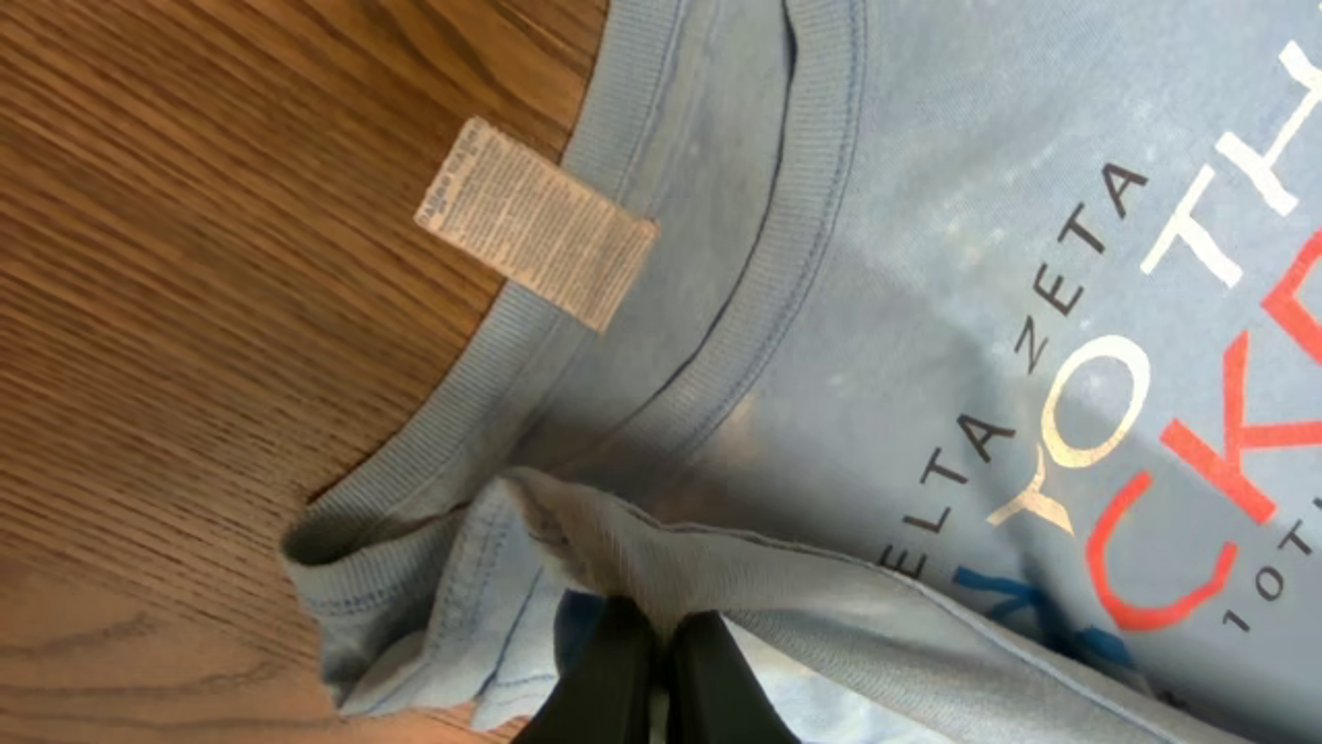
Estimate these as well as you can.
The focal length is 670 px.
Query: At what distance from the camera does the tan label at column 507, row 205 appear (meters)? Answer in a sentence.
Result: In this image, the depth of the tan label at column 507, row 205 is roughly 0.149 meters.
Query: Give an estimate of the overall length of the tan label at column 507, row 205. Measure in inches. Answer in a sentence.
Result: The overall length of the tan label at column 507, row 205 works out to 1.9 inches.
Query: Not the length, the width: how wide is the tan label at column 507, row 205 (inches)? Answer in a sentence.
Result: In reality, the tan label at column 507, row 205 is 1.0 inches wide.
